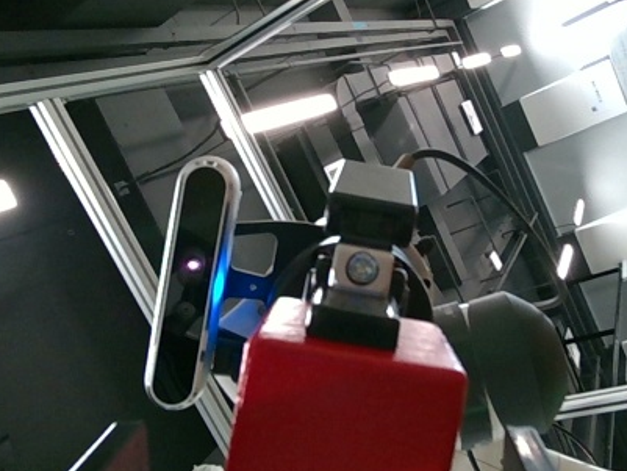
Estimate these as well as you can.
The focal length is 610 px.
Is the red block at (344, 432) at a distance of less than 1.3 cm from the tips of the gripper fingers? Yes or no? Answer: no
